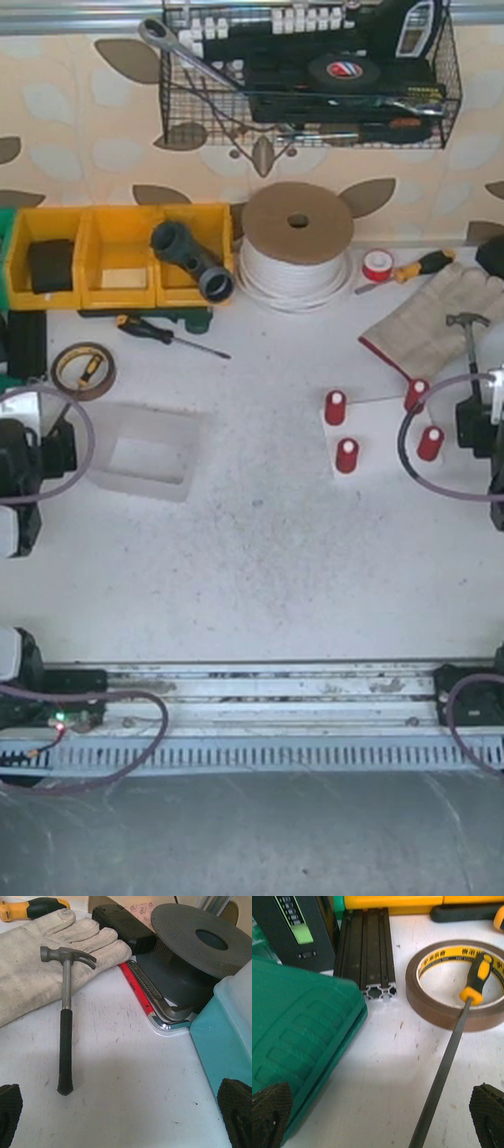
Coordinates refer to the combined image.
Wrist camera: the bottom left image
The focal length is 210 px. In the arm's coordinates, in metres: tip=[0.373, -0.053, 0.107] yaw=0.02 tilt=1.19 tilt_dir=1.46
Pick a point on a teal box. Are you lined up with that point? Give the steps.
Teal box: at (242, 1017)
Going straight down, the gripper lands at: (84, 1133)
Gap right in the picture: about 0.125 m
Gap up in the picture: about 0.087 m
Picture right, in the arm's axes = (cos(yaw), sin(yaw)) = (cos(0.02), sin(0.02)) = (1.000, 0.020)
Picture up, in the arm's axes = (-sin(yaw), cos(yaw)) = (-0.020, 1.000)
Move = gap right * picture right + gap up * picture up = 0.125 * (1.000, 0.020) + 0.087 * (-0.020, 1.000) = (0.123, 0.089) m
Target = tip + move = (0.373, -0.053) + (0.123, 0.089) = (0.496, 0.036) m
Distance to move = sqrt(0.123^2 + 0.089^2) = 0.152 m
Lined up (within 0.02 m)? 0.152 >= 0.02, so no
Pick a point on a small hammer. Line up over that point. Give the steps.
Small hammer: at (66, 1017)
Going straight down, the gripper lands at: (84, 1133)
Gap right in the picture: about -0.031 m
Gap up in the picture: about 0.095 m
Picture right, in the arm's axes = (cos(yaw), sin(yaw)) = (cos(0.02), sin(0.02)) = (1.000, 0.020)
Picture up, in the arm's axes = (-sin(yaw), cos(yaw)) = (-0.020, 1.000)
Move = gap right * picture right + gap up * picture up = -0.031 * (1.000, 0.020) + 0.095 * (-0.020, 1.000) = (-0.033, 0.094) m
Target = tip + move = (0.373, -0.053) + (-0.033, 0.094) = (0.340, 0.041) m
Distance to move = sqrt((-0.033)^2 + 0.094^2) = 0.100 m
Already lined up (within 0.02 m)? 0.100 >= 0.02, so no
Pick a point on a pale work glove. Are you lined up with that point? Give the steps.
Pale work glove: at (10, 964)
Going straight down, the gripper lands at: (84, 1133)
Gap right in the picture: about -0.103 m
Gap up in the picture: about 0.160 m
Picture right, in the arm's axes = (cos(yaw), sin(yaw)) = (cos(0.02), sin(0.02)) = (1.000, 0.020)
Picture up, in the arm's axes = (-sin(yaw), cos(yaw)) = (-0.020, 1.000)
Move = gap right * picture right + gap up * picture up = -0.103 * (1.000, 0.020) + 0.160 * (-0.020, 1.000) = (-0.106, 0.158) m
Target = tip + move = (0.373, -0.053) + (-0.106, 0.158) = (0.267, 0.105) m
Distance to move = sqrt((-0.106)^2 + 0.158^2) = 0.190 m
Lined up (within 0.02 m)? 0.190 >= 0.02, so no
